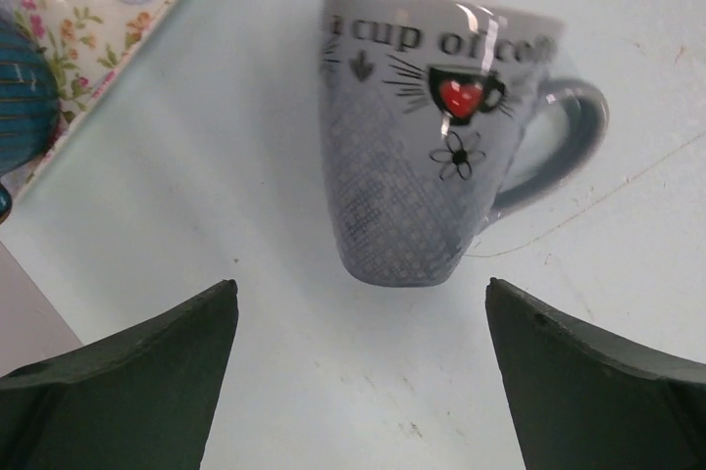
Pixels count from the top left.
> Moving the handle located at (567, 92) horizontally to reach the grey mug located at (437, 87): right or left?
(a) right
(b) left
b
> Left or right: which lateral move takes the gripper away from the blue patterned mug located at (1, 78)?
(a) left
(b) right
b
> Choose farther or closer: relative to the camera, which way must the grey mug located at (437, 87) move to reach the handle?
(a) closer
(b) farther
b
> depth check: moving the grey mug located at (437, 87) to the blue patterned mug located at (1, 78), does it go closer to the camera or farther from it?
(a) closer
(b) farther
b
